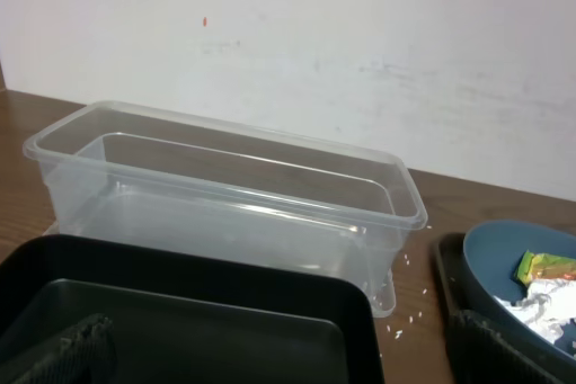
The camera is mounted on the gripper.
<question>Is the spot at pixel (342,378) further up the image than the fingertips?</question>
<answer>no</answer>
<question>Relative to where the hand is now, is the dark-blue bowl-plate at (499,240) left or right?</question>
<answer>right</answer>
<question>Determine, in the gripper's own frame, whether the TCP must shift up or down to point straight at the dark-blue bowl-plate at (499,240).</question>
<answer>down</answer>
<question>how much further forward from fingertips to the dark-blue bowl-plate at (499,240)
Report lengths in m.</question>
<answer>approx. 0.272m</answer>
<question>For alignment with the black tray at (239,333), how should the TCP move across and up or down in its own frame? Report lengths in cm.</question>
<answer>left 3.0cm, down 14.4cm</answer>
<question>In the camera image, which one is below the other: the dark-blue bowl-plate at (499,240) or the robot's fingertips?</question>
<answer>the robot's fingertips</answer>
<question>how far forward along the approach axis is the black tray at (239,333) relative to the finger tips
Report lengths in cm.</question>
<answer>approx. 14.0cm</answer>
